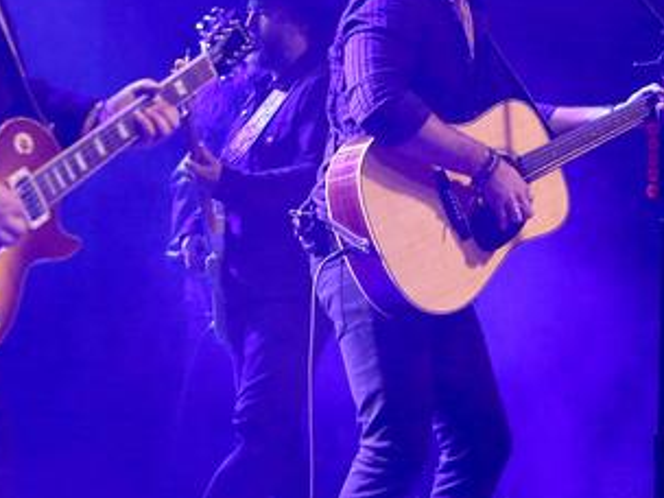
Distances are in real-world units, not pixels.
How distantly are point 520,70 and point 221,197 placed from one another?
2379 mm

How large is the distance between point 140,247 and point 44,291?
0.48 meters

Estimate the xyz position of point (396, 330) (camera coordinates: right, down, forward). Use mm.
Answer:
(172, 219, 5607)

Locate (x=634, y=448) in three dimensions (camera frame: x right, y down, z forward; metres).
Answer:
(1.27, 0.84, 8.86)

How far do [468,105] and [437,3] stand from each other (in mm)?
322

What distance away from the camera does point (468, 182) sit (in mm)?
5804

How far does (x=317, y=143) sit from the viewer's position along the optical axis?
7.20 m

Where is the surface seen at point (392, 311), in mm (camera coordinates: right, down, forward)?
(161, 167, 5605)

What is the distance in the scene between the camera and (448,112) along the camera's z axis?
19.0 ft

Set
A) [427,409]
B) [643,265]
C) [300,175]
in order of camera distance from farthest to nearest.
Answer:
[643,265], [300,175], [427,409]

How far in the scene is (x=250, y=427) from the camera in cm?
702

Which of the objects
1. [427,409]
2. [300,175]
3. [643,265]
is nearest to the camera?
[427,409]

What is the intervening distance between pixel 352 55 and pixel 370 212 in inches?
17.4

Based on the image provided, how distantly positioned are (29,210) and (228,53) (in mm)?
1087

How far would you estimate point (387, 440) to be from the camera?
5.56 metres

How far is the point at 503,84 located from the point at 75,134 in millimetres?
1767

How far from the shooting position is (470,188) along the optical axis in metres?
5.80

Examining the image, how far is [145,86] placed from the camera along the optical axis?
183 inches

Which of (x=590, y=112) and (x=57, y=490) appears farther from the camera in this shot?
(x=57, y=490)

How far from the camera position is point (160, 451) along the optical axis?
368 inches

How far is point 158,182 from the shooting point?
30.5 feet

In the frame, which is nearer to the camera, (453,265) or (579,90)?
(453,265)
